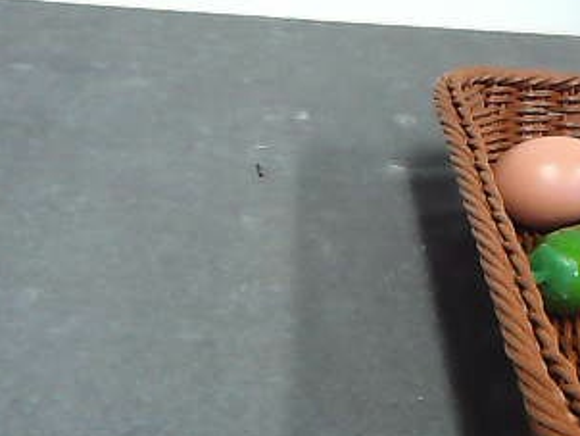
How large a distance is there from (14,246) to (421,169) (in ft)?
0.762

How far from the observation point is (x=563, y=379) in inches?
9.39

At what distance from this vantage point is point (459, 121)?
400 mm

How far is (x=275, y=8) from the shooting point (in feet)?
2.435

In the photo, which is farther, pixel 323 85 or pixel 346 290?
pixel 323 85

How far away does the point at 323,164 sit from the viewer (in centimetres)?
50.1

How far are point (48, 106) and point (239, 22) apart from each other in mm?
231

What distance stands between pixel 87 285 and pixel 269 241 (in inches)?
3.64

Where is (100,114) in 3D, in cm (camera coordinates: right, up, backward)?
(-11.7, 6.4, -54.2)

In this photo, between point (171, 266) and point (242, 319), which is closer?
point (242, 319)

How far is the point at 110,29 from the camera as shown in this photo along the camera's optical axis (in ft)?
2.245

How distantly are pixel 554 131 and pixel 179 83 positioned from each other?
0.255 m

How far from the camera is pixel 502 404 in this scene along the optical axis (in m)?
0.328

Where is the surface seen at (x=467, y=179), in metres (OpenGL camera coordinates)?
(0.071, 0.015, -0.350)

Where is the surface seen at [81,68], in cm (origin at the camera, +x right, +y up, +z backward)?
(-14.3, 10.3, -60.7)

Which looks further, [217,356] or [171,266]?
[171,266]

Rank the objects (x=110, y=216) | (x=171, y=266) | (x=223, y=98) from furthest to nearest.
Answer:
(x=223, y=98) → (x=110, y=216) → (x=171, y=266)

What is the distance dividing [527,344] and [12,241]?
9.85 inches

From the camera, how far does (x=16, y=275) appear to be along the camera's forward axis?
37.8cm

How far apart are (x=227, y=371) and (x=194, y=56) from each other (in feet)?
1.198

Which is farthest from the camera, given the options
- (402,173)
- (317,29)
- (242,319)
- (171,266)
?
(317,29)

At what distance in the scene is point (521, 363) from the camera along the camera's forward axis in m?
0.248

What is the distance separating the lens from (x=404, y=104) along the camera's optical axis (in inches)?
23.33
